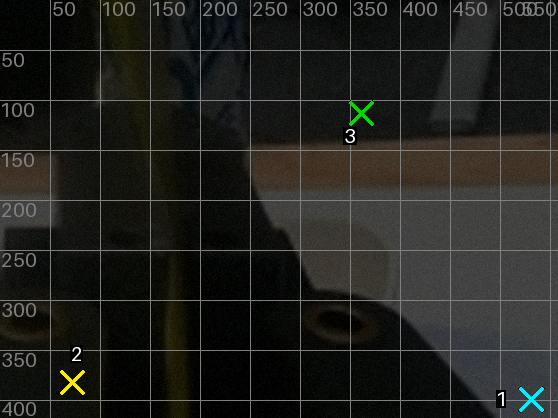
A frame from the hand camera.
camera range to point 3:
168.4cm
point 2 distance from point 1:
28.8cm
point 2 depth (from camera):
6.5cm
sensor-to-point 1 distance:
33.3cm
